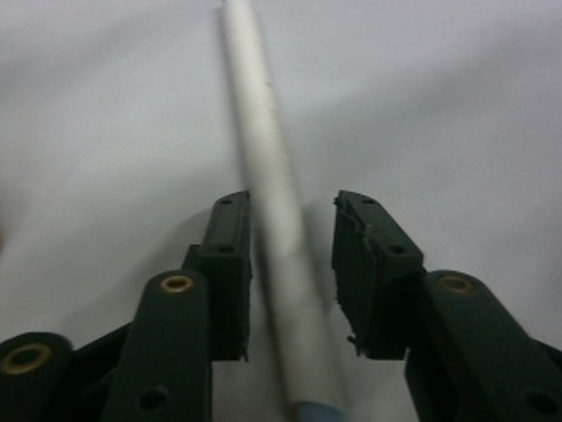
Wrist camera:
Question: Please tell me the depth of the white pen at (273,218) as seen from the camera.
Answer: 10.1 cm.

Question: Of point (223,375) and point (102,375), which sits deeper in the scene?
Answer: Point (223,375).

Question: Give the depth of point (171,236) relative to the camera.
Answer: 10.9 cm.

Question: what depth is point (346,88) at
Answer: 14.0 cm.

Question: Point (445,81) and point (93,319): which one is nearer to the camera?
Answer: Point (93,319).

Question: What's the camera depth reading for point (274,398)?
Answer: 9.7 cm.

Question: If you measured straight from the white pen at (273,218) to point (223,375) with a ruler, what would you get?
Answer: 4.2 cm.

